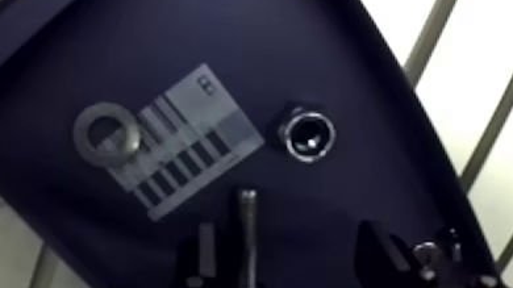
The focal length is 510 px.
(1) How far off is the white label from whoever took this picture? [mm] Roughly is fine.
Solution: 176 millimeters
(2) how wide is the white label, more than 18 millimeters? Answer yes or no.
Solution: yes
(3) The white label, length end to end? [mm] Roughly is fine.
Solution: 50 millimeters
